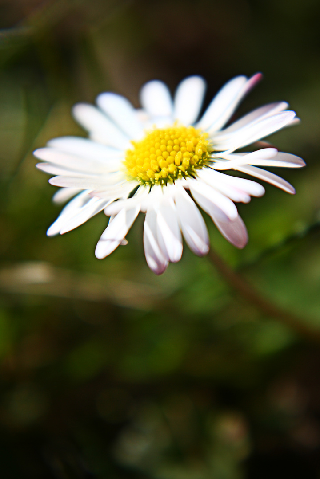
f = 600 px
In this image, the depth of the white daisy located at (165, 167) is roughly 0.052 m.
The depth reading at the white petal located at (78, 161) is 0.056 m.
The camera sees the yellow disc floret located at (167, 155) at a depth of 0.053 m.
